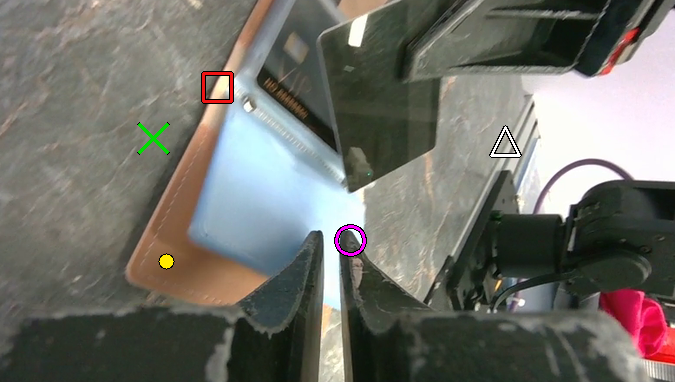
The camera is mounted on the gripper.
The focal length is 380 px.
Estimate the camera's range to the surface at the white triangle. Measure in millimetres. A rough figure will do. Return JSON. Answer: {"result_mm": 453}
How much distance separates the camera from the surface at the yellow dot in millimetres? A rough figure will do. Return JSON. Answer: {"result_mm": 126}
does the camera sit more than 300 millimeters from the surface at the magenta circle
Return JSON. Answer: {"result": false}
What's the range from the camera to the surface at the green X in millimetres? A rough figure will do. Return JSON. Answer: {"result_mm": 128}
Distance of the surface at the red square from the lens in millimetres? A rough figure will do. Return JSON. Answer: {"result_mm": 146}
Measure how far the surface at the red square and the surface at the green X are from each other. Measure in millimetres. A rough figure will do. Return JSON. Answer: {"result_mm": 33}
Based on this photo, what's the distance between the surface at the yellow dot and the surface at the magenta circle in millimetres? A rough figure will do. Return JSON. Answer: {"result_mm": 63}
